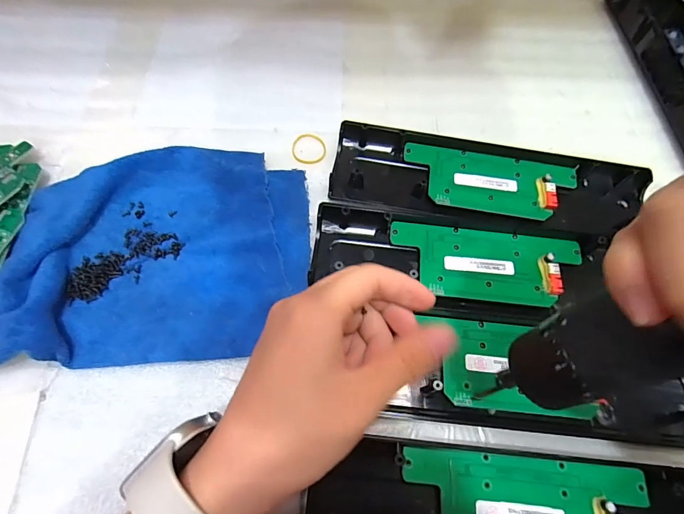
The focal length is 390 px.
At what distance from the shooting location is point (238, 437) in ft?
0.506

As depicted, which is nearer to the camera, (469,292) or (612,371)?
(612,371)

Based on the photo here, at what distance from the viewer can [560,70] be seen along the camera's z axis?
363 millimetres

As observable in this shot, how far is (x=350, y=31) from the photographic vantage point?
38.4 cm

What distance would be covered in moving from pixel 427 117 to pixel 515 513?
11.65 inches

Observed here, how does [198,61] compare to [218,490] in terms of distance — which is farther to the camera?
[198,61]

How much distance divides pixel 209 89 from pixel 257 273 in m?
0.181

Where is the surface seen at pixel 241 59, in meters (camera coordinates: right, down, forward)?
(-0.092, -0.180, 0.352)

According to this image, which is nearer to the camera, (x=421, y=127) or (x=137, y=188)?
(x=137, y=188)

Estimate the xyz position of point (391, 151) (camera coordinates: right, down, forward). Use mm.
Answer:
(41, -87, 322)

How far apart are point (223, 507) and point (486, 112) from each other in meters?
0.344

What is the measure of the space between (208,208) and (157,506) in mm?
196

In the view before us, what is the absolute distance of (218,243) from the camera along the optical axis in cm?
27.9

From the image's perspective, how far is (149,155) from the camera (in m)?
0.296

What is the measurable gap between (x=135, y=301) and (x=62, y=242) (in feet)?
0.213

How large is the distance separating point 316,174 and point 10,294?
0.724ft

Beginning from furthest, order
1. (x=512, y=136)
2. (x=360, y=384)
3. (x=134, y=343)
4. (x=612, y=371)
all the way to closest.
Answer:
(x=512, y=136) → (x=134, y=343) → (x=360, y=384) → (x=612, y=371)

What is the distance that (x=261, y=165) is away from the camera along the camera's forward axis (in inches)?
11.71

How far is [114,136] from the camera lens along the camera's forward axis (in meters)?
0.323

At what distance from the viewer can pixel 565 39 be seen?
391mm

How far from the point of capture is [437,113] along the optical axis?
345mm

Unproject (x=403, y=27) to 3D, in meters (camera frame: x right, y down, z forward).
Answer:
(0.062, -0.231, 0.391)

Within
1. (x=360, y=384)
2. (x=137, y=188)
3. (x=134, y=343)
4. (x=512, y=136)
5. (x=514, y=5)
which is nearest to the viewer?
(x=360, y=384)
